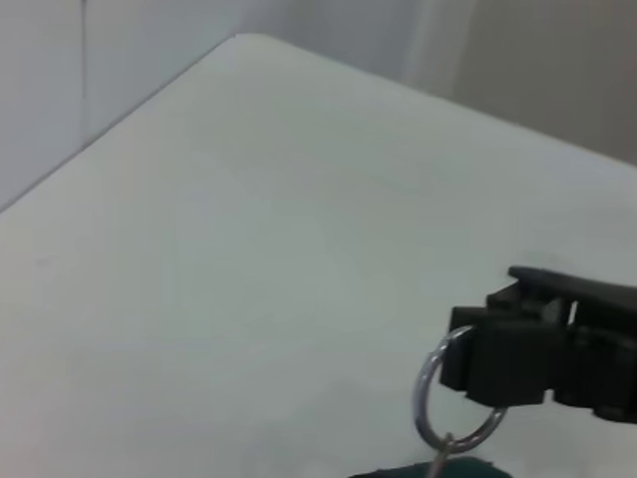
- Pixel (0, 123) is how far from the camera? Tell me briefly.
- Estimated at 54.7 centimetres.
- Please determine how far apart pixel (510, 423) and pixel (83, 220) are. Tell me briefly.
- I'd say 28.1 centimetres.
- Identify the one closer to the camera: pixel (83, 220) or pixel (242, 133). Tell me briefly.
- Pixel (83, 220), by the look of it.
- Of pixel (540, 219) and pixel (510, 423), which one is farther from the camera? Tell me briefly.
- It's pixel (540, 219).
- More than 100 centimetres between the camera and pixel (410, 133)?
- nope
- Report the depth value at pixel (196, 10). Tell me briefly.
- Somewhere near 70.9 centimetres.
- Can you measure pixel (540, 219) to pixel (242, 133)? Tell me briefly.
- Around 21.8 centimetres, point to point.
